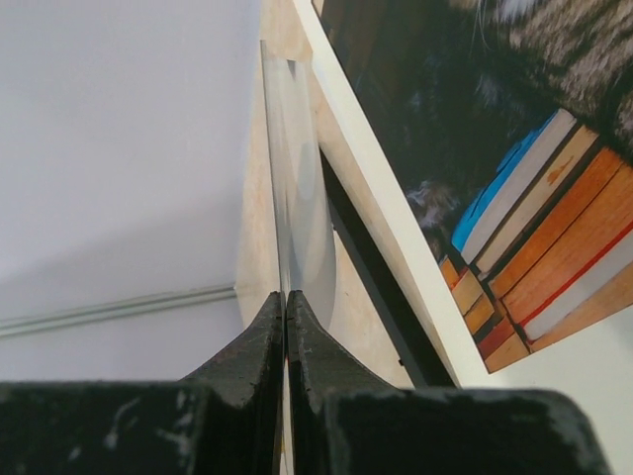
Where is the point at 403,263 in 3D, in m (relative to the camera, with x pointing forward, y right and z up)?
(0.267, 0.053, -0.016)

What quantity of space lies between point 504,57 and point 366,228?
0.155 m

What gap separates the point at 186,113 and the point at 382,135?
1.384ft

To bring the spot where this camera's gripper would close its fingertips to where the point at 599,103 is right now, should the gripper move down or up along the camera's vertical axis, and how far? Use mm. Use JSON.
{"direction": "up", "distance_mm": 64}

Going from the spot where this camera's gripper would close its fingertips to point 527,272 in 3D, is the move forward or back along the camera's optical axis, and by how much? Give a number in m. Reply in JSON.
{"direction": "forward", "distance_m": 0.027}

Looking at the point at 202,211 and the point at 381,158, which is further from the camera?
the point at 202,211

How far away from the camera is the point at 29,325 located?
0.886 metres

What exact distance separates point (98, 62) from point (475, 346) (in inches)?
20.88

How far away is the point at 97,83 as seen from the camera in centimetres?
53.2

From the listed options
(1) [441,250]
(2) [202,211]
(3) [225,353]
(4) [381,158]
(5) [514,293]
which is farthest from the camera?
(2) [202,211]

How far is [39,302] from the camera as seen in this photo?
0.859 metres

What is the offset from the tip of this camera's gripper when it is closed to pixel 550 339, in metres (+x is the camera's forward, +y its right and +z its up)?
(0.020, 0.101, -0.018)

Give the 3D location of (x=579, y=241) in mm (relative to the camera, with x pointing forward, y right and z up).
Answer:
(152, 92, -2)

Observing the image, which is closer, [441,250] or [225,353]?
[225,353]

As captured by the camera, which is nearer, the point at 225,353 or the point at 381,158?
the point at 225,353

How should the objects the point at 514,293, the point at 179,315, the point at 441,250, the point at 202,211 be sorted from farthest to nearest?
1. the point at 179,315
2. the point at 202,211
3. the point at 441,250
4. the point at 514,293

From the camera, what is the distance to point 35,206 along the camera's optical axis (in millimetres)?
661

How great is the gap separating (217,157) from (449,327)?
1.793ft

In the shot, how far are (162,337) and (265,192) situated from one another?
534 millimetres

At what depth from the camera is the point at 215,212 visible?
0.797 meters

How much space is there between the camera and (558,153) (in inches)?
6.12

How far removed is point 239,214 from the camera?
32.28 inches

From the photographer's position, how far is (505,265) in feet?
0.609

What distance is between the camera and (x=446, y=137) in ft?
0.695

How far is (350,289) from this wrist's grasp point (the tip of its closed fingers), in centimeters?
20.9

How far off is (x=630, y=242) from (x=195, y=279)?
913mm

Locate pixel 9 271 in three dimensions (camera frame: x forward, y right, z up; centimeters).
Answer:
(75.9, -56.8, -6.3)
